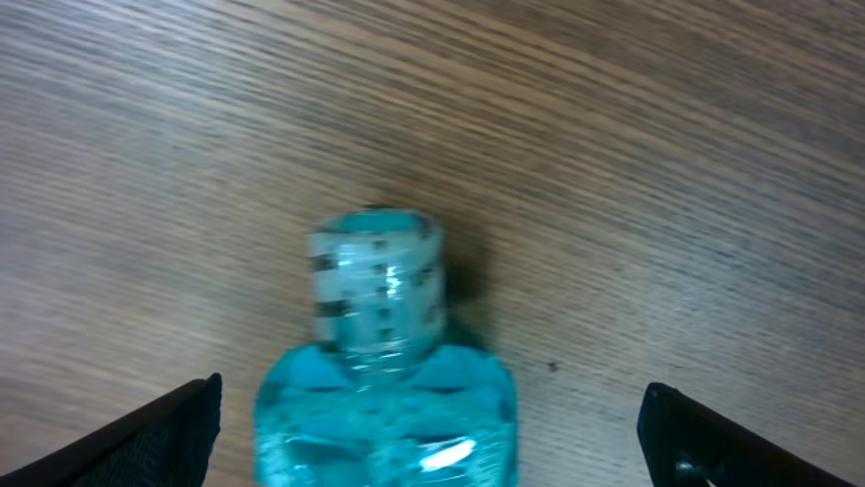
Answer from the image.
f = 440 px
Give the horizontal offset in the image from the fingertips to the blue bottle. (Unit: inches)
left: 0.4 inches
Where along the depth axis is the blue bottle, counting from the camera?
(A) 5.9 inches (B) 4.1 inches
B
